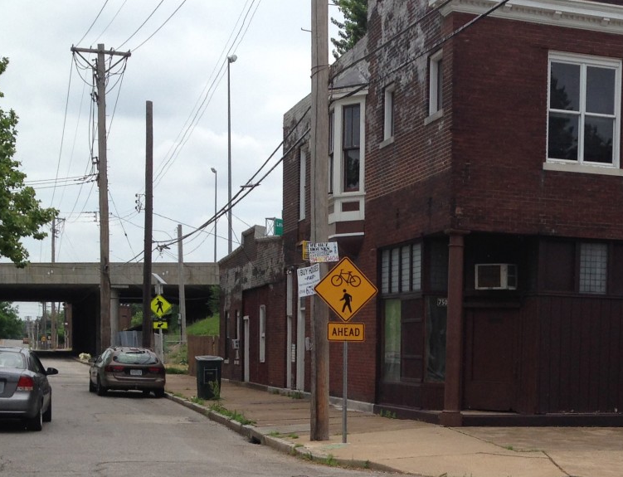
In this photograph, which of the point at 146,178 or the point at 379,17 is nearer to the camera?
the point at 379,17

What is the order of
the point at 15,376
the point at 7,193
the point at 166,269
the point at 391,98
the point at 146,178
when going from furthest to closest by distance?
the point at 166,269, the point at 146,178, the point at 7,193, the point at 391,98, the point at 15,376

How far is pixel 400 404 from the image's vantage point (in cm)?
1888

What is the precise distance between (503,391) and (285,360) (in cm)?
1074

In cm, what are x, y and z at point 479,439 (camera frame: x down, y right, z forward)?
(327, 274, 1560)

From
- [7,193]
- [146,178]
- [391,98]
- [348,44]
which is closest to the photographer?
[391,98]

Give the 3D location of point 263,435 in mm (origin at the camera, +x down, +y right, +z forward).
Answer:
(3442, -838, 16796)

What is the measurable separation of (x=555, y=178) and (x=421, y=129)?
8.81 ft

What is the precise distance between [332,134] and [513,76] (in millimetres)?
6175

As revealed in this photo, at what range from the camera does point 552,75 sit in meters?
17.6

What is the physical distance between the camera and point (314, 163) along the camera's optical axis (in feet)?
51.3

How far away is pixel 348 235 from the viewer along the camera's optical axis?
21287 mm

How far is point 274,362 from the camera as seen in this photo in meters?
28.6

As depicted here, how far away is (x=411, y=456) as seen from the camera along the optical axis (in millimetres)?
13872

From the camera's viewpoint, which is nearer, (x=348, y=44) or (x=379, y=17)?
(x=379, y=17)

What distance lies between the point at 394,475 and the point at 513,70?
8073 mm

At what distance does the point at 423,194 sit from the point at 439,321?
2402 mm

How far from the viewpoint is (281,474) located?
41.4 ft

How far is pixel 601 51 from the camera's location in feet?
58.0

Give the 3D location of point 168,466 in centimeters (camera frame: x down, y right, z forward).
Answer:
(310, -194, 1314)

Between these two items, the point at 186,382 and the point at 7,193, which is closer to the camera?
the point at 7,193

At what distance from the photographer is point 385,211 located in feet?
65.7

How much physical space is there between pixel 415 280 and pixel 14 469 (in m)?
8.74
